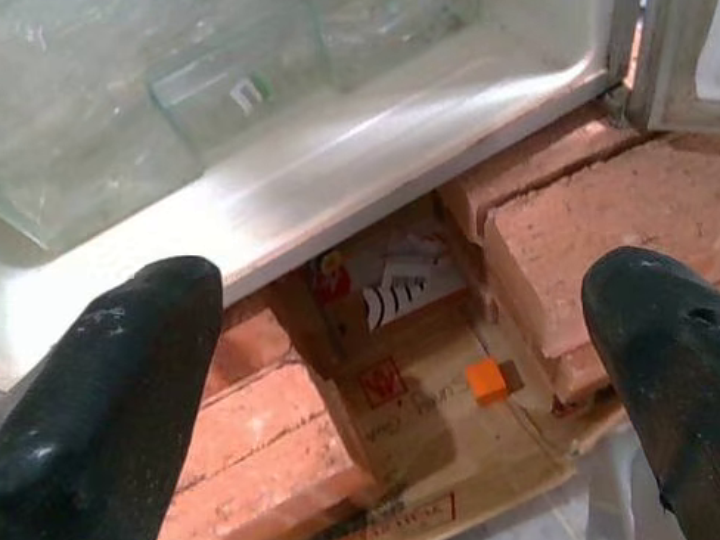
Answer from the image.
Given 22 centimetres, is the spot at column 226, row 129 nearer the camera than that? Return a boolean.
False

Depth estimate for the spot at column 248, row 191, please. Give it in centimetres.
Maybe 38.2 centimetres.

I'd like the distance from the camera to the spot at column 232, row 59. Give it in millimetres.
361 millimetres from the camera.

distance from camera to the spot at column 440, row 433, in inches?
The spot at column 440, row 433 sits about 19.8 inches away.

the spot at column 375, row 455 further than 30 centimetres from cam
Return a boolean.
True

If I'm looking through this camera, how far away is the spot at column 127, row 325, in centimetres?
Looks like 7.2 centimetres.

